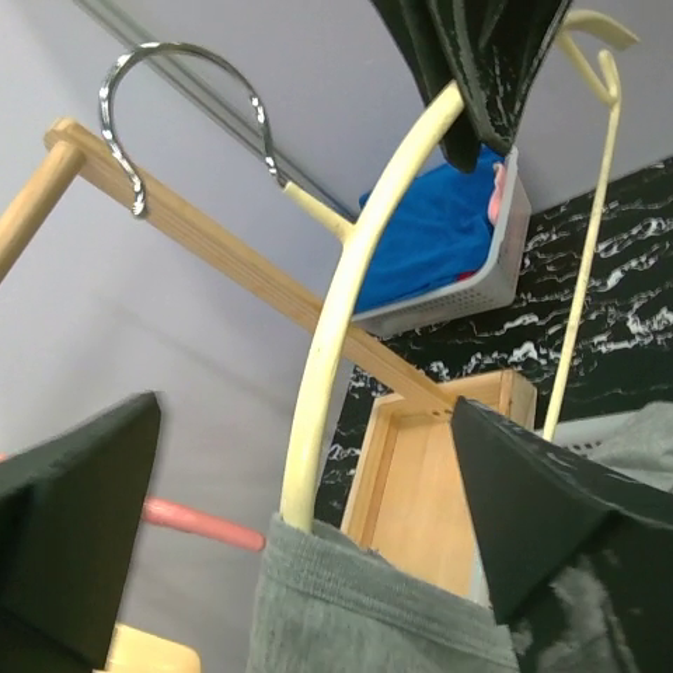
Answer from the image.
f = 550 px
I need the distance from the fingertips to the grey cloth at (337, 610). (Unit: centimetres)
Estimated at 5.2cm.
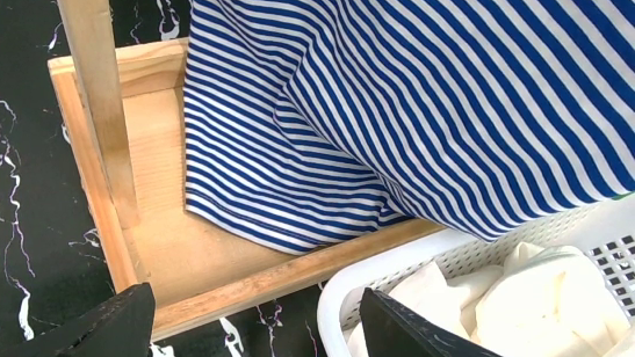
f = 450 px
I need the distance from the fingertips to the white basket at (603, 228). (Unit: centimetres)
Estimated at 41.4cm.
